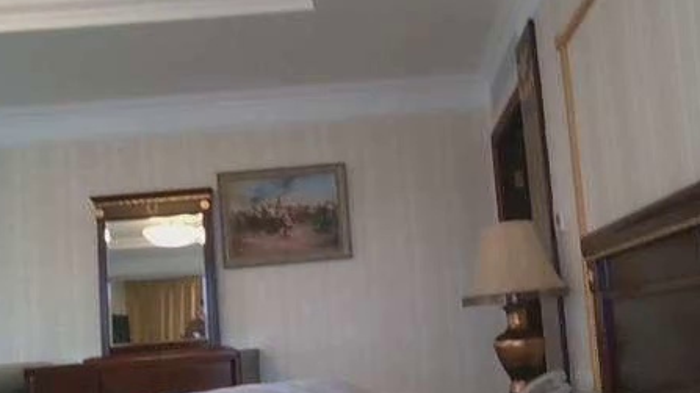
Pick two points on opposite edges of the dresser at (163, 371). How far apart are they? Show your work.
Physical size ≈ 118.5 cm
Edges: (28, 392), (258, 357)
Size in pixels = √((258 - 28)² + (392 - 357)²) = 233 px
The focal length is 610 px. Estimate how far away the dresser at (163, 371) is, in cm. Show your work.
Distance = focal length · physical size / size in pixels = 610 · 118.5 / 233 = 310.2 cm
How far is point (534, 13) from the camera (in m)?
2.616
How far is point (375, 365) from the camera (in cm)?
363.2
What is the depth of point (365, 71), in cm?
358.6
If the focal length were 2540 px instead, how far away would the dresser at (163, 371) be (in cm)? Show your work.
Distance = focal length · physical size / size in pixels = 2540 · 118.5 / 233 = 1291.8 cm
